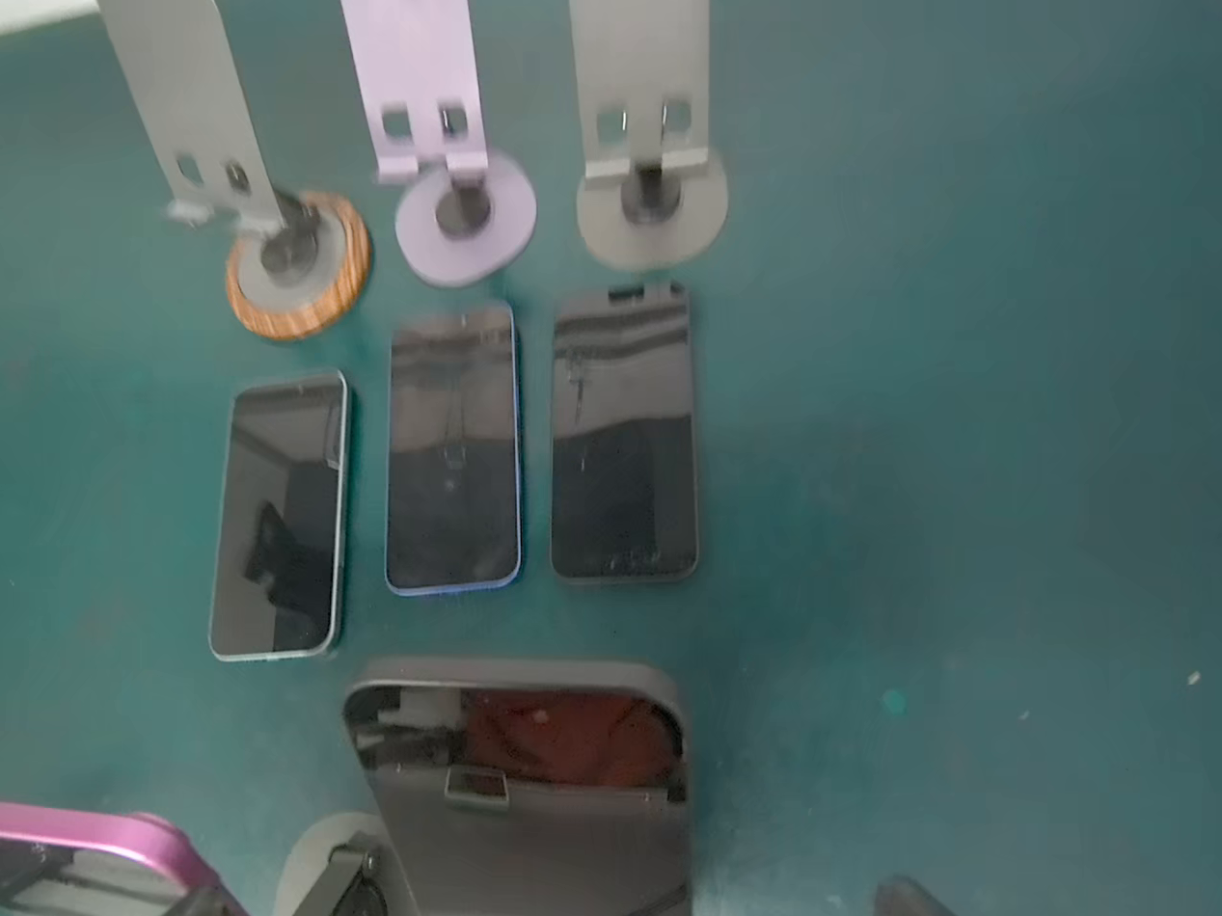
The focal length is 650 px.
A grasp on the phone at [455, 466] requires a jaw opening of about 2.7 inches.
The longest measurement of the phone at [455, 466] is around 5.8 inches.
